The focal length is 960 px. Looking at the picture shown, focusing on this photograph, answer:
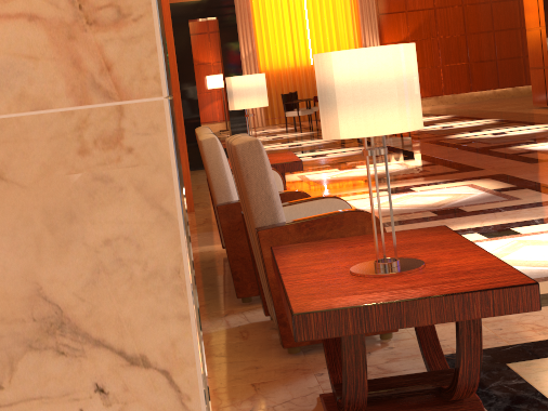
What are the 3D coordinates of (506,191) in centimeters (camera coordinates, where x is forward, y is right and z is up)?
(840, 204, 12)

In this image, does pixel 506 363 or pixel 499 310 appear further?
pixel 506 363

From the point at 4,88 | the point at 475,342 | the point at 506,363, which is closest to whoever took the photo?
the point at 4,88

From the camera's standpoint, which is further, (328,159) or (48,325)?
(328,159)

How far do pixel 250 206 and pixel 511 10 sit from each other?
2371cm

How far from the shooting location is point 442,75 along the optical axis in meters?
26.3

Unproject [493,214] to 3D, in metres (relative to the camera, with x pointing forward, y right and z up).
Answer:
(7.29, 1.67, -0.07)

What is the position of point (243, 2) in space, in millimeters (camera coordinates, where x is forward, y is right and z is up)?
(25353, -823, 5415)

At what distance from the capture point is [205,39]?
25502 millimetres

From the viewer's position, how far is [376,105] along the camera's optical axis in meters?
2.98

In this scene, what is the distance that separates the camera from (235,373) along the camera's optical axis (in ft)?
13.3

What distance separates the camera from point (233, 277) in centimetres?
524

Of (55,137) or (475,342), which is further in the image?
(475,342)

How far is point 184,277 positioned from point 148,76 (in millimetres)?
336

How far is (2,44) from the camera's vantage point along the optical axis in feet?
4.98

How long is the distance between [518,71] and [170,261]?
85.8ft

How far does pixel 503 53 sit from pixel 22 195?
85.6 ft

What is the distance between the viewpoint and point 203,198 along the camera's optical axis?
10.6 m

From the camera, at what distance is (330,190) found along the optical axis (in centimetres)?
993

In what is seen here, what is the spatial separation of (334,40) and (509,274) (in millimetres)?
23392

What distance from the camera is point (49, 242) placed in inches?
61.5

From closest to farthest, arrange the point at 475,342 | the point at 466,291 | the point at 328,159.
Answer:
the point at 466,291, the point at 475,342, the point at 328,159

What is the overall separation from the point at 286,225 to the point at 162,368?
253 centimetres
